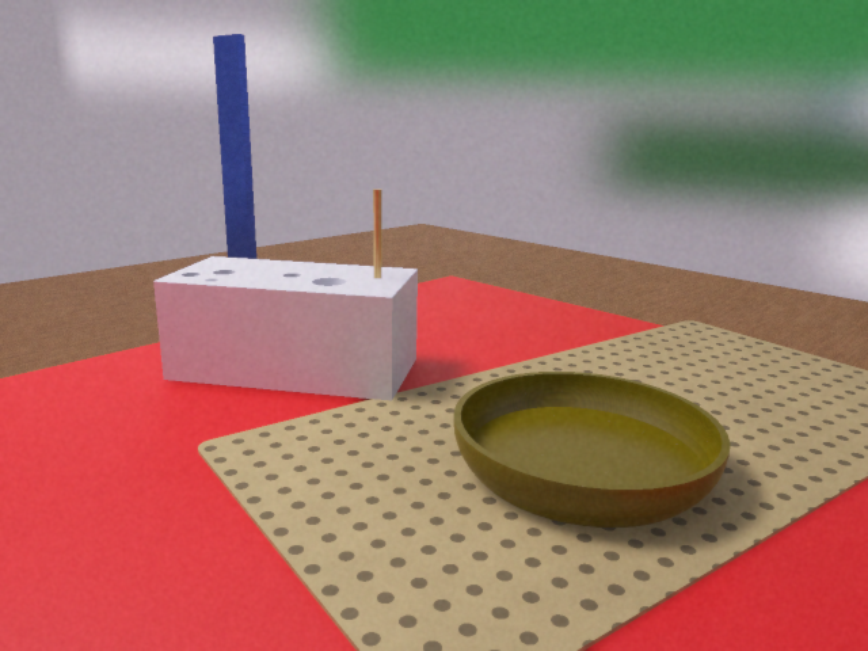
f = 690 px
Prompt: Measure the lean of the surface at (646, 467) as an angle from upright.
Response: about 90°

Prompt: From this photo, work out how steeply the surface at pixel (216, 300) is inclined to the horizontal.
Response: about 90°

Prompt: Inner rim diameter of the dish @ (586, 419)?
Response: about 14 centimeters

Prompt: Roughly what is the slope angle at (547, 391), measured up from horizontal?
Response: about 74°

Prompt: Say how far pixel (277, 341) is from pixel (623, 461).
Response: about 24 centimeters

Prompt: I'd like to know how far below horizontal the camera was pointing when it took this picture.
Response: about 17°

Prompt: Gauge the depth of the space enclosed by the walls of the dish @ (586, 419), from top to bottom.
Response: about 2 centimeters

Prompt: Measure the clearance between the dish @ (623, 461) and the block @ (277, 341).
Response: about 7 centimeters

